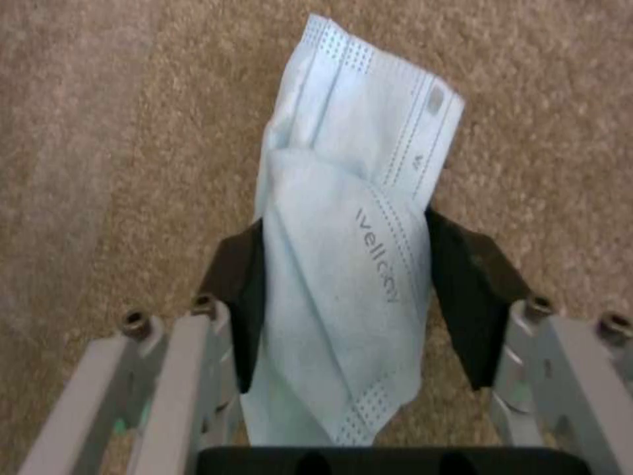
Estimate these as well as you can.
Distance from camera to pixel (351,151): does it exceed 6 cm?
yes
